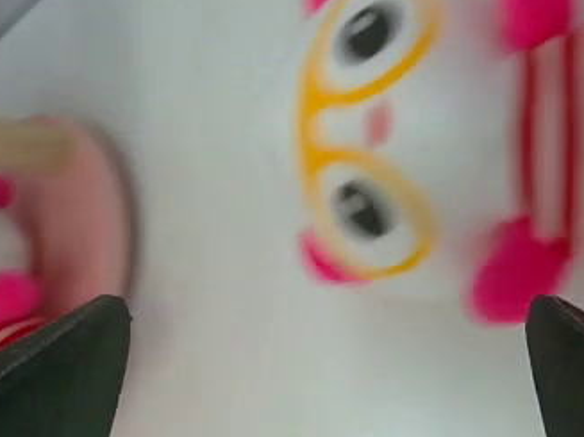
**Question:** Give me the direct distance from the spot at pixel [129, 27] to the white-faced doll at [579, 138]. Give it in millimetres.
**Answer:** 355 mm

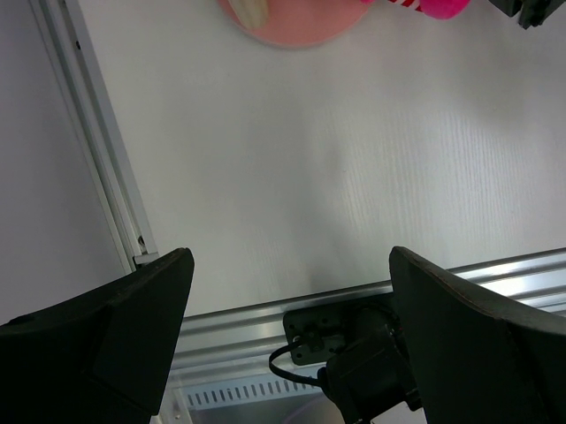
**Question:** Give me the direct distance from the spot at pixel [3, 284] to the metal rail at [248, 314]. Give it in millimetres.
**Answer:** 241 mm

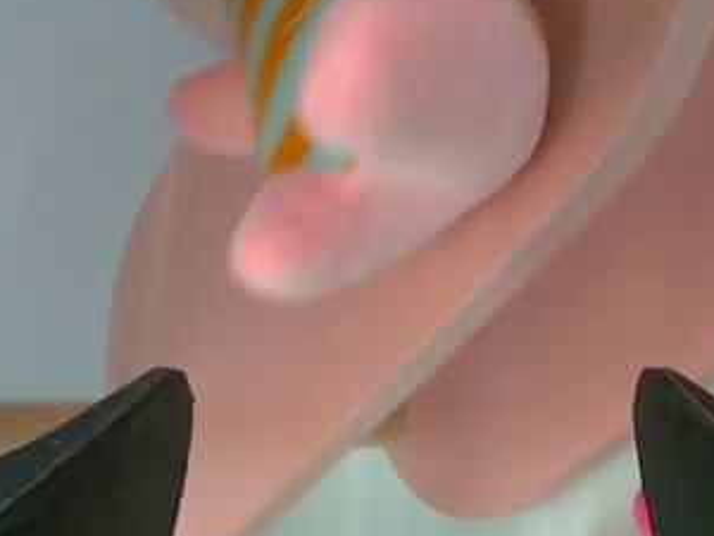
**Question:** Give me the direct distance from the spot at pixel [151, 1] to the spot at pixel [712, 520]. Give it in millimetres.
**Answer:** 670 mm

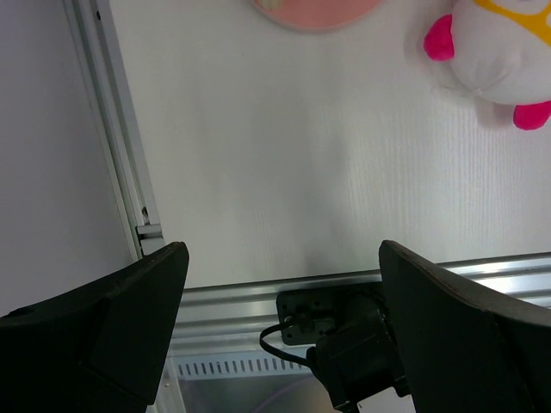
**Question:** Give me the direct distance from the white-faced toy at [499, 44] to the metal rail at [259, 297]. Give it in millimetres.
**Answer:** 352 mm

